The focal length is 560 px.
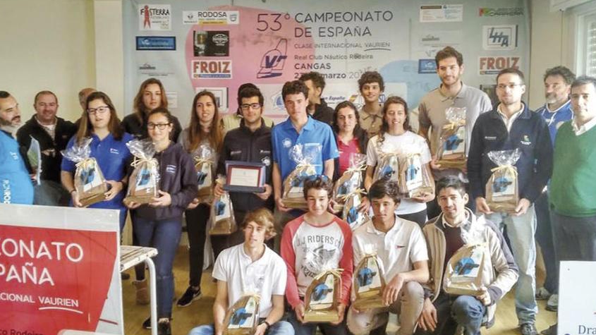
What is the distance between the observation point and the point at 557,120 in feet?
11.6

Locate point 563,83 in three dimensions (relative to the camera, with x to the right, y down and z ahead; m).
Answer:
(1.69, -0.54, 3.59)

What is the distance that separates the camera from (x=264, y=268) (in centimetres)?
284

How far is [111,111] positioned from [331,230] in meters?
1.54

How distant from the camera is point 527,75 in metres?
4.82

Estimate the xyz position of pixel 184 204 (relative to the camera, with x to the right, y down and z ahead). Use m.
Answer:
(-0.67, 0.22, 3.28)

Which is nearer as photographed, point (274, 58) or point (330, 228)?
point (330, 228)

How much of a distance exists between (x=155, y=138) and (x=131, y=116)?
628 millimetres

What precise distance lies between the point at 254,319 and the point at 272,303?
15cm

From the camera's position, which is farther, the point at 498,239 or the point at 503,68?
the point at 503,68

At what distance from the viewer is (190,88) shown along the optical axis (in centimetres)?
503

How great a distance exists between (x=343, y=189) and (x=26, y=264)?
5.71 feet

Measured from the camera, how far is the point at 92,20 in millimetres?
4998

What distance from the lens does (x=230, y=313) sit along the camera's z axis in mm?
2760

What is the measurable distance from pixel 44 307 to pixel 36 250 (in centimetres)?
23

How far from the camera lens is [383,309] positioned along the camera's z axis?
2968mm

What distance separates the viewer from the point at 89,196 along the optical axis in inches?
127

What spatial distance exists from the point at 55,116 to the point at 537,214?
3484 millimetres

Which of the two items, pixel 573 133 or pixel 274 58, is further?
pixel 274 58

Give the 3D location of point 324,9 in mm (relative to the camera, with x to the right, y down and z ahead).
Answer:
(234, -1383, 4902)

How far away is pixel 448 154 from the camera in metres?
3.36
